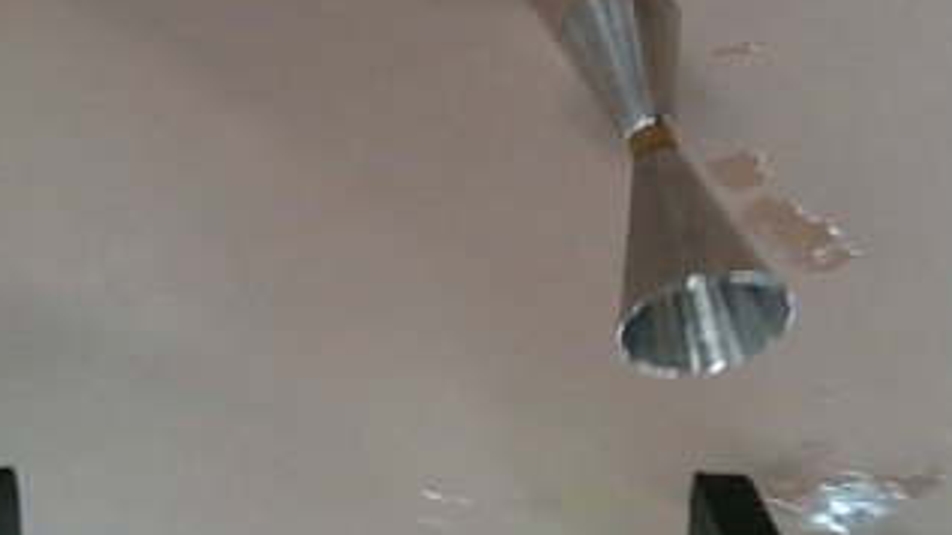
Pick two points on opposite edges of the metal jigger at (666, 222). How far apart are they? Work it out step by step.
Real size ≈ 12.4 cm
Edges: (580, 3), (725, 369)
Apparent size = √((725 - 580)² + (369 - 3)²) = 394 px
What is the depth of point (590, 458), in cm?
63.3
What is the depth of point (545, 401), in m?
0.579
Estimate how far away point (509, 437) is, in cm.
60.5
